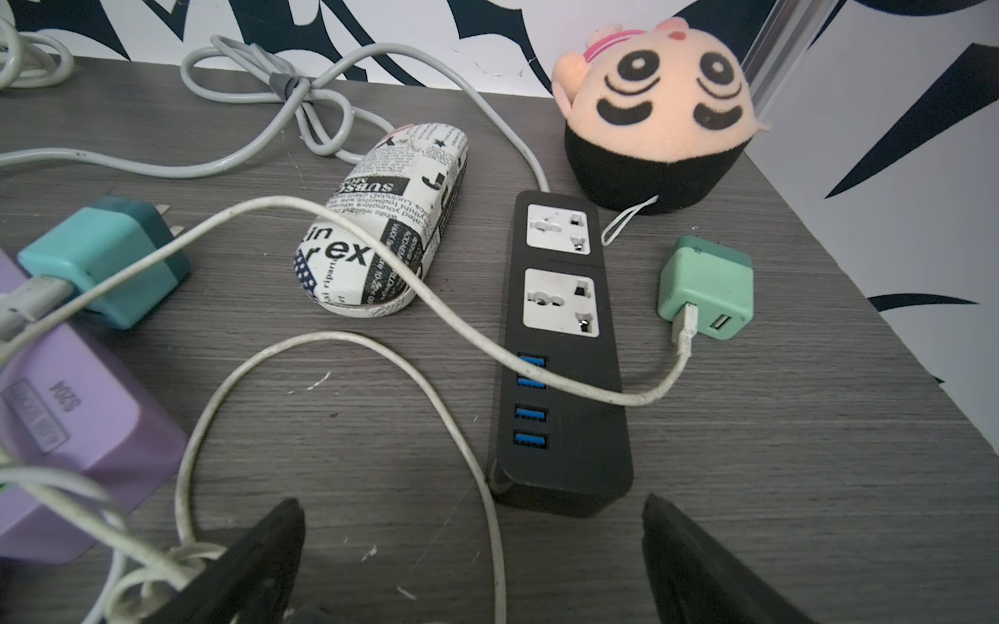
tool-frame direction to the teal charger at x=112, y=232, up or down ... Up
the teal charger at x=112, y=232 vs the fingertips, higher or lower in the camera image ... Higher
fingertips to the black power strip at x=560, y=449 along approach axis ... 2.8 centimetres
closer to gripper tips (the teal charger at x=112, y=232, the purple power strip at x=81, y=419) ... The purple power strip
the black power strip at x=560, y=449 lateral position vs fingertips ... 2.7 centimetres right
